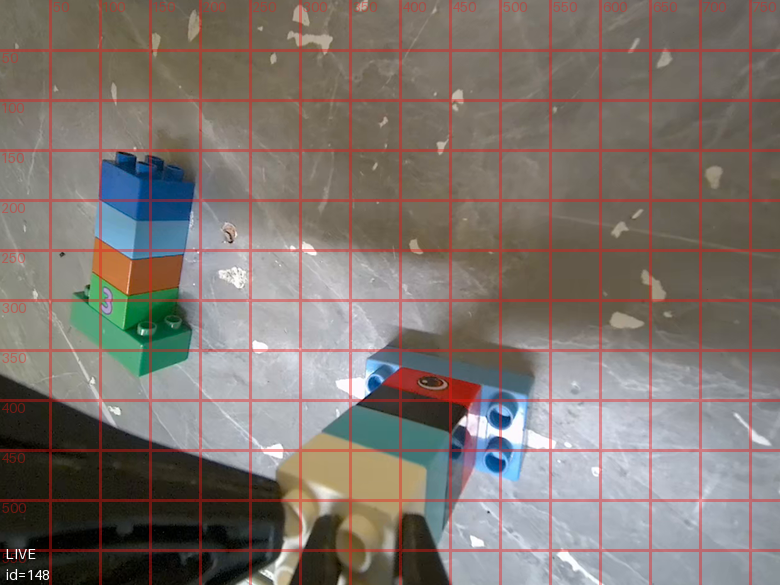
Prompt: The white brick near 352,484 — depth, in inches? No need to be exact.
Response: 3

